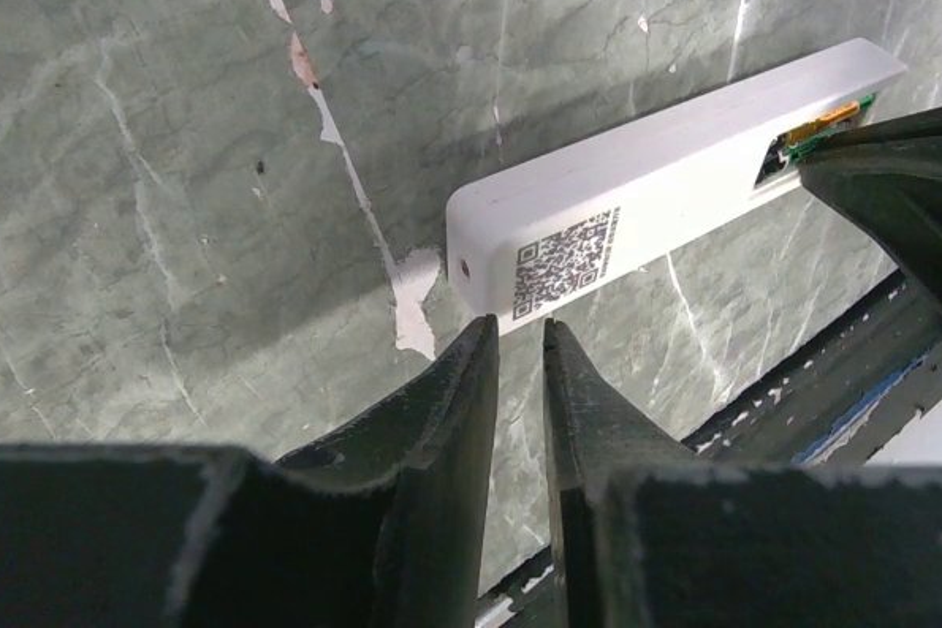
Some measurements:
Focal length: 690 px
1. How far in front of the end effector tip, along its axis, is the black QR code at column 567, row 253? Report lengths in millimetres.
Around 19 millimetres forward.
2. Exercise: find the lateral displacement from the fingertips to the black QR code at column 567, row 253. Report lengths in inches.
Approximately 0.4 inches to the right.
